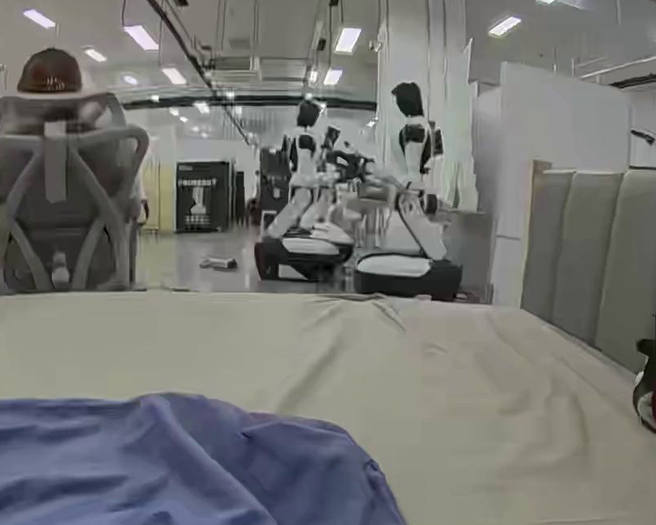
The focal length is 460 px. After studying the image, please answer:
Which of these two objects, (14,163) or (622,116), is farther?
(622,116)

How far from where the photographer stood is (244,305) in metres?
0.942

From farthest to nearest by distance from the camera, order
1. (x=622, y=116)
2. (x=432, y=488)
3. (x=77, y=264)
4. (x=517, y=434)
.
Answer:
(x=622, y=116)
(x=77, y=264)
(x=517, y=434)
(x=432, y=488)

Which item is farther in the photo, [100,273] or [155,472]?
[100,273]

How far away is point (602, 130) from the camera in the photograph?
289.1cm

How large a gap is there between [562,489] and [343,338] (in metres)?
0.447

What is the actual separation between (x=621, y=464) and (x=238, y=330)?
59.6 centimetres

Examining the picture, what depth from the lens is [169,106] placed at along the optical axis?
24.831ft

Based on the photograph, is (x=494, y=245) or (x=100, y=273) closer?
(x=100, y=273)

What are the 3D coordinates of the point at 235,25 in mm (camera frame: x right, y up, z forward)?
(-1423, 4247, 7503)

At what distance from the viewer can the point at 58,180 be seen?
1070 mm

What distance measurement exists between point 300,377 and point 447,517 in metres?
0.288

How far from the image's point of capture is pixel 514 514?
311 millimetres

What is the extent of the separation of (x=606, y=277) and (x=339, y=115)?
24.208 feet

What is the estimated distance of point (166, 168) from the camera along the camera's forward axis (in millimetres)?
7190

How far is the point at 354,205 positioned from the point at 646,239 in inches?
133.40

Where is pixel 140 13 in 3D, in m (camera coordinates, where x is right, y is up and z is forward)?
(-2.700, 4.135, 6.401)

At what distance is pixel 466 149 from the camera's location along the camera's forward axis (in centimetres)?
369.2

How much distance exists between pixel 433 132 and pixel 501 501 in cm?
286.7

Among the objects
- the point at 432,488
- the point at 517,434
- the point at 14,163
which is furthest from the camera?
the point at 14,163

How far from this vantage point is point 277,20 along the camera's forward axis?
7.474m

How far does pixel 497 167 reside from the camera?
310.2cm

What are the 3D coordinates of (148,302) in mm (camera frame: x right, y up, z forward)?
(-380, -73, 932)
